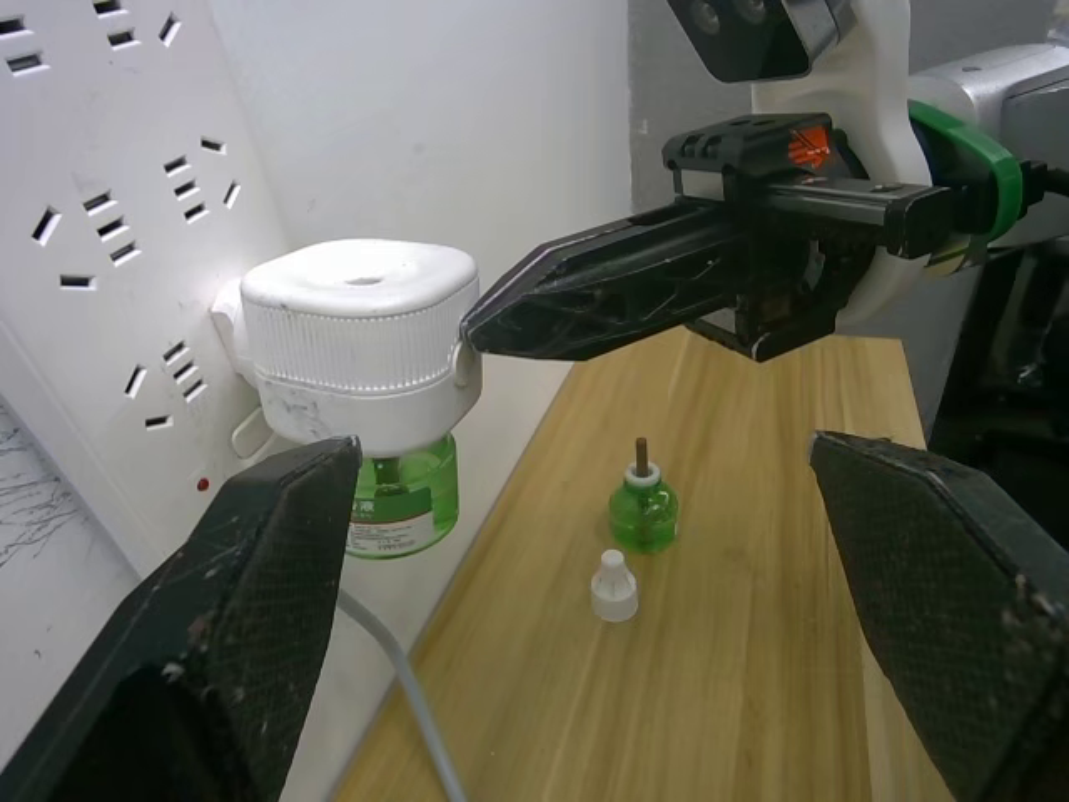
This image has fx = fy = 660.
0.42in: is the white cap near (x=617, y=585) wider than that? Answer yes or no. Yes.
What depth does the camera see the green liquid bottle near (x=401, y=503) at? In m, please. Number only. 0.173
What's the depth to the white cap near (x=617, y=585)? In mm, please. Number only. 361
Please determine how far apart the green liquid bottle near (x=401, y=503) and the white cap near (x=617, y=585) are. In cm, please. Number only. 21.9
